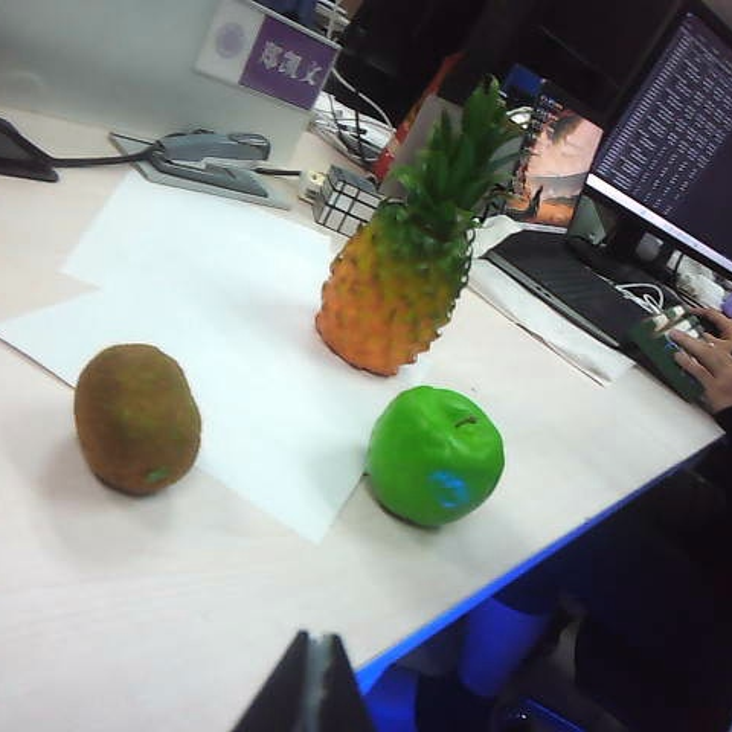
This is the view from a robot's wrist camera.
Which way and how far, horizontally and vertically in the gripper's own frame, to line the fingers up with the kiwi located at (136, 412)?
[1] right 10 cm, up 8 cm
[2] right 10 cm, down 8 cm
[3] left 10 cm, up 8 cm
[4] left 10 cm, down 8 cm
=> 4
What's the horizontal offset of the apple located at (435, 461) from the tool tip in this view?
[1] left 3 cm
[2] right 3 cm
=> 2
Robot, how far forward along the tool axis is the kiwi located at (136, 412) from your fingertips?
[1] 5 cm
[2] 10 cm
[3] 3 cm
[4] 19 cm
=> 4
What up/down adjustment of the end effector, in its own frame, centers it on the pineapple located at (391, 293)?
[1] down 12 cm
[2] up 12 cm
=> 1
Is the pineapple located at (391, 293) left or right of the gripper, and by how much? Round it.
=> right 1 cm
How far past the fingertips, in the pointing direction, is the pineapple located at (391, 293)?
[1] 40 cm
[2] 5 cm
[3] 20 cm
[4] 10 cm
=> 1
